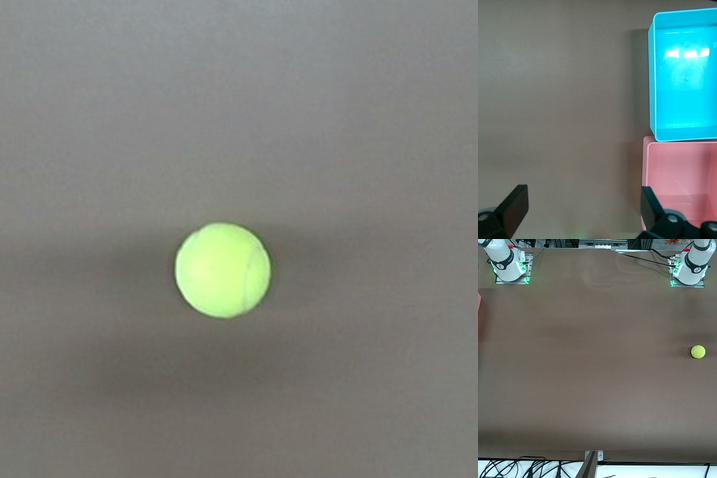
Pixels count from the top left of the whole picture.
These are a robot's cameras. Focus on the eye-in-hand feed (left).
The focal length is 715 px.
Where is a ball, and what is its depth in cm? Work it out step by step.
Position in the image: (223, 269)
Edge pixels: (173, 271), (271, 271)
Span in pixels = 271 - 173 = 98 px
Real span ~ 6.7 cm
Distance from the camera = focal length * real span / span in pixels = 715 * 6.7 / 98 = 48.9 cm
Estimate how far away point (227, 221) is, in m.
0.524
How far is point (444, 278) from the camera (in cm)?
53.4
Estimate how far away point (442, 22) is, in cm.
49.3
